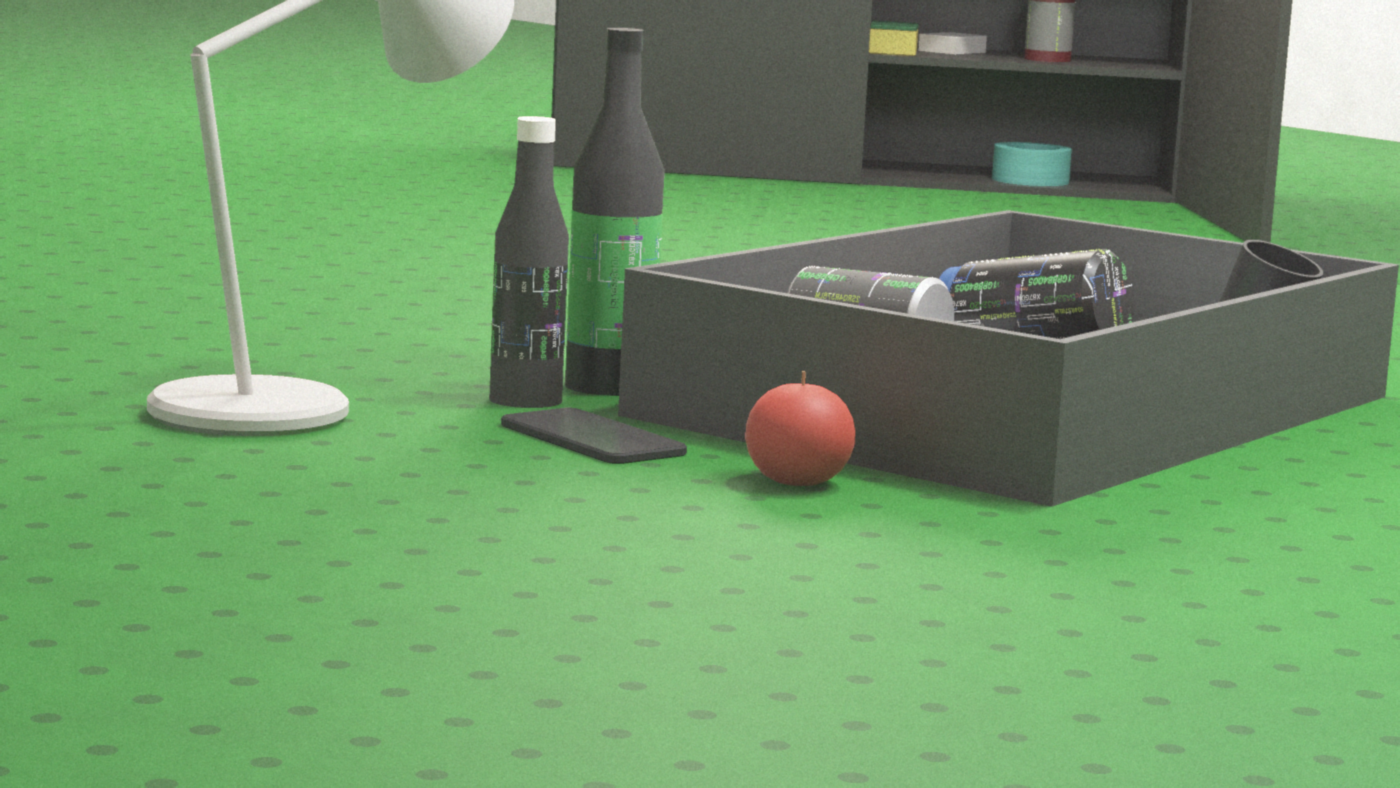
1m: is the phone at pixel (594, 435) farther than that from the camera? Yep
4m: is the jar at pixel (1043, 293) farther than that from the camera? Nope
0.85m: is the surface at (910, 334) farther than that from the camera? Yep
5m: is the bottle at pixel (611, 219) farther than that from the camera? Nope
